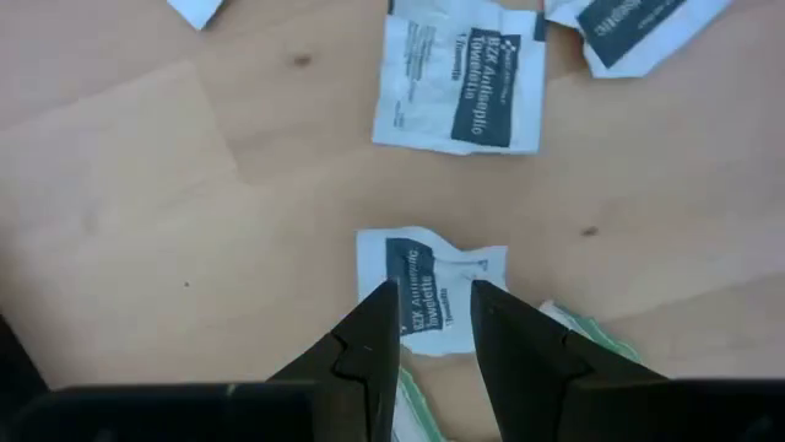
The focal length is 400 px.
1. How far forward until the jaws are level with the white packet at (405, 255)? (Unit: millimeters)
35mm.
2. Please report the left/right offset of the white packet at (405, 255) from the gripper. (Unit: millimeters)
Left: 7mm.
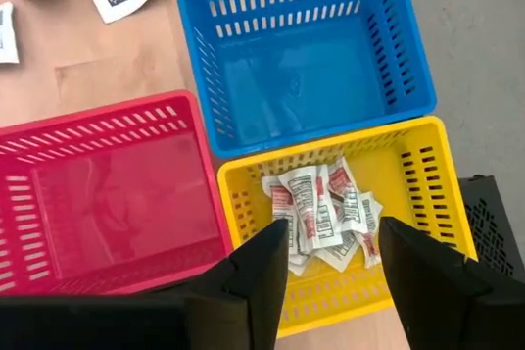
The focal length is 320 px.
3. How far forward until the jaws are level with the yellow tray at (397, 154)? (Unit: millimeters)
153mm.
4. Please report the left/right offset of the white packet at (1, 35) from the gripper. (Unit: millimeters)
Left: 234mm.
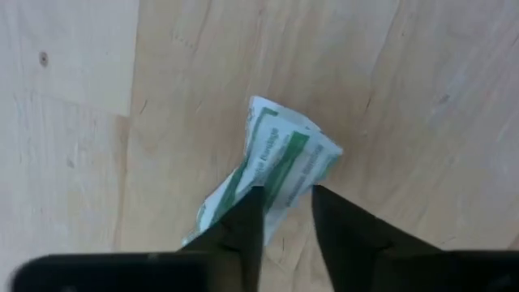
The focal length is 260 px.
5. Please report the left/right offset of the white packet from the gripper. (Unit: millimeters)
Right: 2mm.
